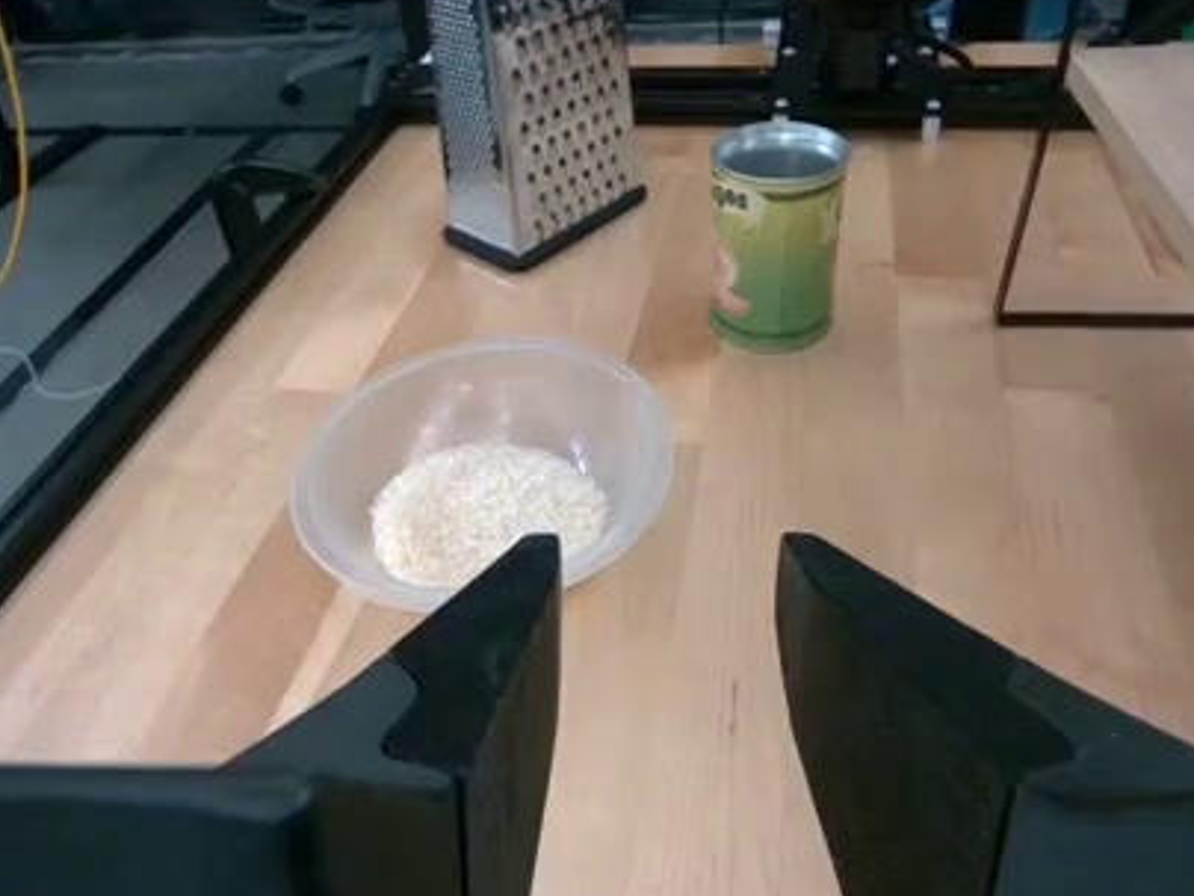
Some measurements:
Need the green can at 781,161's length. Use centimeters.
Roughly 11.7 cm at its longest.
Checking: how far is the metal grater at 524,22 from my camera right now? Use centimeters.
The depth is 52.6 cm.
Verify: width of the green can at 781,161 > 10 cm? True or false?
false
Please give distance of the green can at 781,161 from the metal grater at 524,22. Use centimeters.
About 16.5 cm.
